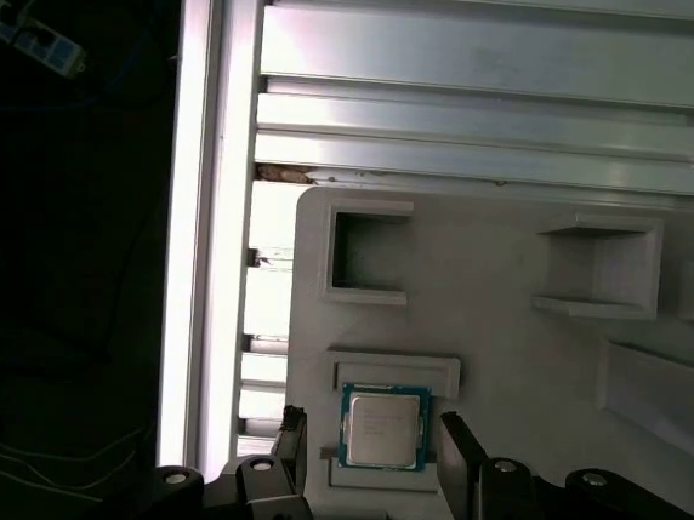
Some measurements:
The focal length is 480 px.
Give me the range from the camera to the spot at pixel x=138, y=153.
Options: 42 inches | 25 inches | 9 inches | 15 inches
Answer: 42 inches
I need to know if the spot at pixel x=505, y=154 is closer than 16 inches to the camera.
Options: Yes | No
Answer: Yes
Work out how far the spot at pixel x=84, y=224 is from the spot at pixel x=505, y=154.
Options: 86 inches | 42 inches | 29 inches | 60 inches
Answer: 42 inches
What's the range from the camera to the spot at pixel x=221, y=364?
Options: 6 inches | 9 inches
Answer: 9 inches
